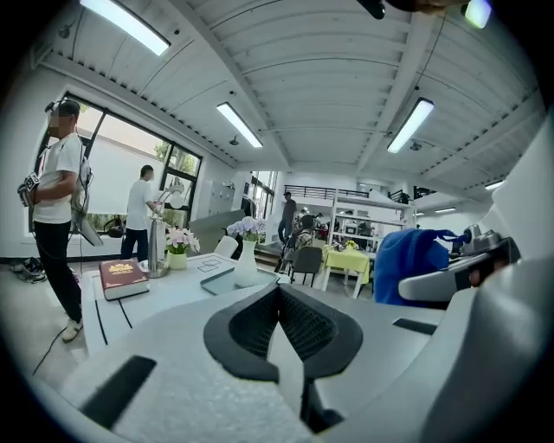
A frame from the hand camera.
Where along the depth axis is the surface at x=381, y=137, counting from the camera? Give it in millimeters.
1585 mm
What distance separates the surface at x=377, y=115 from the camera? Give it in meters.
1.352 m
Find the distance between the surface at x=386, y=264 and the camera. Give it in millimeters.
123 mm
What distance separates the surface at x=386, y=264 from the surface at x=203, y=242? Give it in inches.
113.6 in
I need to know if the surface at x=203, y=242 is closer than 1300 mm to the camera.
no
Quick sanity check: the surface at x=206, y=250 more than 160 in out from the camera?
no
